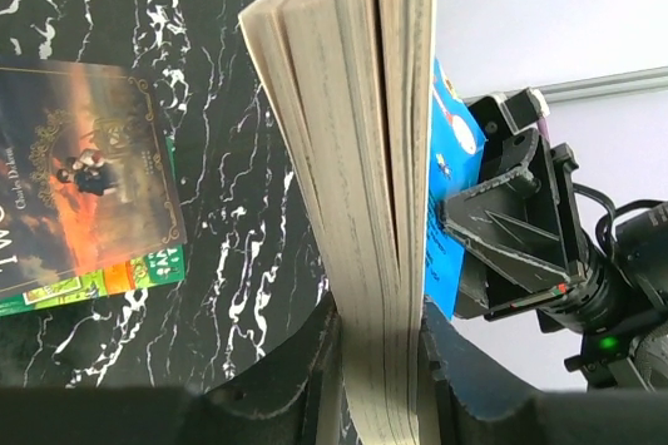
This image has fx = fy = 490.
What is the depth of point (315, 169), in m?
0.10
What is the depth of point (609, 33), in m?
0.80
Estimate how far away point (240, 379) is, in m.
0.08
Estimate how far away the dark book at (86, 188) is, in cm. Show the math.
Physical size ~ 14.8 cm
Edges: (86, 64), (86, 272)
Size in the image = 272 - 64 = 208 px
Distance from the camera = focal length * physical size / size in the image = 490 * 14.8 / 208 = 34.9 cm
